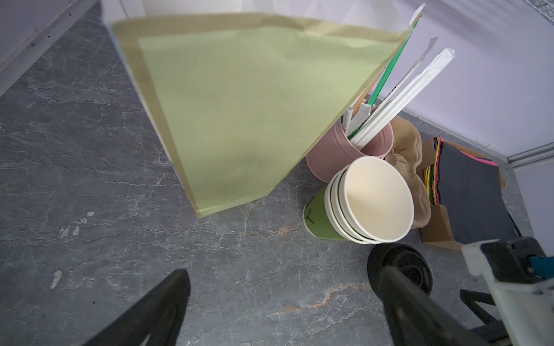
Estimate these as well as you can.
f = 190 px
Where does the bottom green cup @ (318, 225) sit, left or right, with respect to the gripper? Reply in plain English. To grasp the bottom green cup @ (318, 225), the jaws have to slide right.
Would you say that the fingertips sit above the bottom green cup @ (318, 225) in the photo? No.
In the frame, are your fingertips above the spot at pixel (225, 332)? Yes.
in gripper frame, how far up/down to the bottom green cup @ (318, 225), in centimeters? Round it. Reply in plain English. For the arm to point straight at the bottom green cup @ (318, 225), its up/down shift in the gripper's own frame is 10 cm down.
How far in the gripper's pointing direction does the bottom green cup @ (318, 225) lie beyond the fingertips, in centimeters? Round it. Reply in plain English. The remaining forward travel before the fingers are even with the bottom green cup @ (318, 225) is 15 cm.
